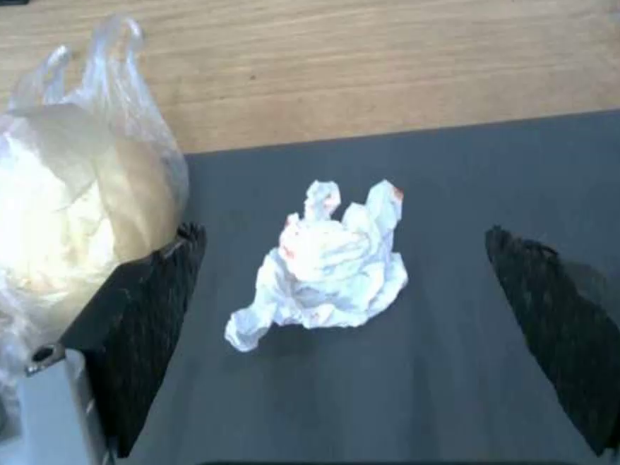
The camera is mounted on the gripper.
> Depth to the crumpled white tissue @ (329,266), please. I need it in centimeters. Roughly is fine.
15 centimeters
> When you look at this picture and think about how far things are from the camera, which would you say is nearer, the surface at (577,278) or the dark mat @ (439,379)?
the surface at (577,278)
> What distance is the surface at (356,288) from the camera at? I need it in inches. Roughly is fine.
6 inches
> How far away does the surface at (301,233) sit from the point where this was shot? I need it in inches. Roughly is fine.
6 inches
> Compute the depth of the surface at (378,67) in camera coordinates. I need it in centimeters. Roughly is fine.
24 centimeters
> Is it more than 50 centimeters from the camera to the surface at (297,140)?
no
